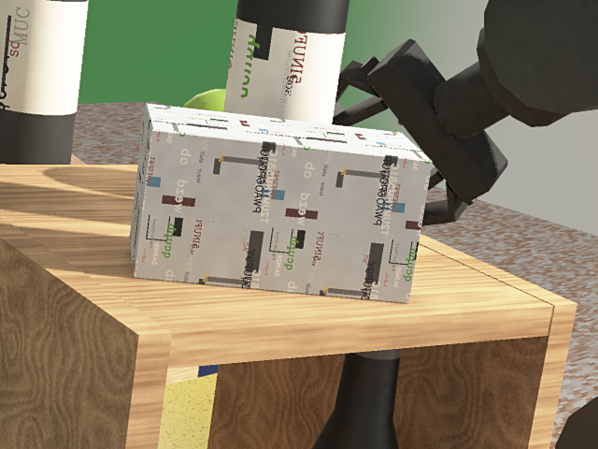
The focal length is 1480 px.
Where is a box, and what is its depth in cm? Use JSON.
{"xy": [277, 205], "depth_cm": 70.3}
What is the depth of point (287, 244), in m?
0.708
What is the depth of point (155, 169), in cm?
69.0
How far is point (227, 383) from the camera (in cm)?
102.0
